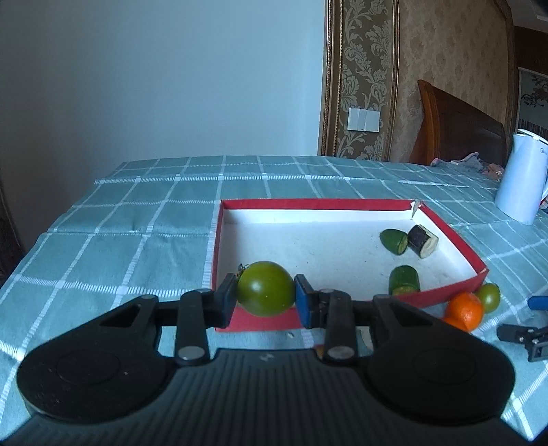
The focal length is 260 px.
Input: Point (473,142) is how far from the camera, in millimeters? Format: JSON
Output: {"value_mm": 1252}
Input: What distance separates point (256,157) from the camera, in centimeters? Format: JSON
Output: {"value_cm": 66.0}
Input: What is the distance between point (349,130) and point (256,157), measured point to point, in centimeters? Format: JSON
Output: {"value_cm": 46.5}
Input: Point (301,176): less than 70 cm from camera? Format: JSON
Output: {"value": true}
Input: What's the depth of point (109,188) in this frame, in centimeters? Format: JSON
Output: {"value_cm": 45.4}
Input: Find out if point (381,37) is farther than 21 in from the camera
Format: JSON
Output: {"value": true}
